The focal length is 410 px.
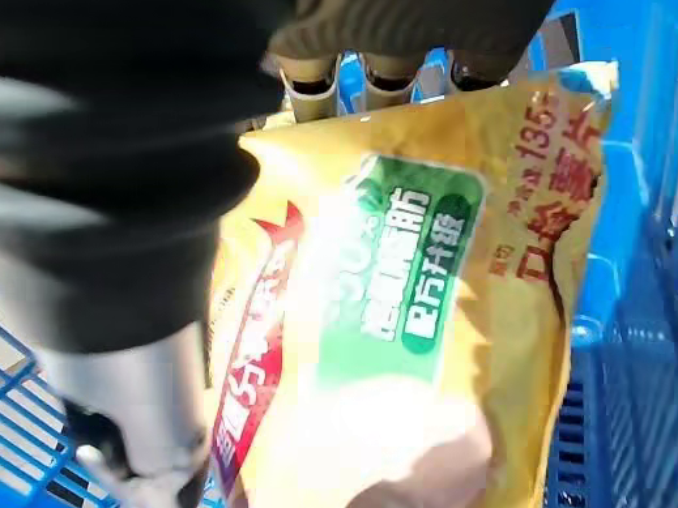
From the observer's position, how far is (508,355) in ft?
0.329

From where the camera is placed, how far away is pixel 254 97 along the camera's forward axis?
2.26 inches

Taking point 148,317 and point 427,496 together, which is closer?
point 148,317

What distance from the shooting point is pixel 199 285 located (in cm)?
6.7

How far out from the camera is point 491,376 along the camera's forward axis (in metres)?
0.100

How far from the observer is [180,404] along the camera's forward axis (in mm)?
77

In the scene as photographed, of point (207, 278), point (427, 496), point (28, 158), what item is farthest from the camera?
point (427, 496)

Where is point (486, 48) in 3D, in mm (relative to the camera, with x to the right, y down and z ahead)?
(32, -45, 96)

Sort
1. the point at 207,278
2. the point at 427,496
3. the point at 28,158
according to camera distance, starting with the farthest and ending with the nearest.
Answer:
the point at 427,496 > the point at 207,278 > the point at 28,158

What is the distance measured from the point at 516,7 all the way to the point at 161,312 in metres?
0.086

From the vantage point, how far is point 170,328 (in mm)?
67

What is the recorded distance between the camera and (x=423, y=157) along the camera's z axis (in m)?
0.108

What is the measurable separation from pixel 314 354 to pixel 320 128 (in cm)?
6.1

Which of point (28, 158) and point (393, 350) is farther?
point (393, 350)

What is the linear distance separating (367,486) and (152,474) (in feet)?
0.158

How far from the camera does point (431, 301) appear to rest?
101 millimetres

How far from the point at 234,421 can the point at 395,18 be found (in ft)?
0.322

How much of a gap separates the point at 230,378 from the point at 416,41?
0.090m

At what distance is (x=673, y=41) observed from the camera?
16.0cm

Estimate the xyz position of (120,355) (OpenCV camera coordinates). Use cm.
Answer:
(-3.6, 1.7, 6.5)

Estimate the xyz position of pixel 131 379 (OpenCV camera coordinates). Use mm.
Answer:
(-36, 22, 68)

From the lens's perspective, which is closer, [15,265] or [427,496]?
[15,265]

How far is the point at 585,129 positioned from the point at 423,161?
1.63 inches
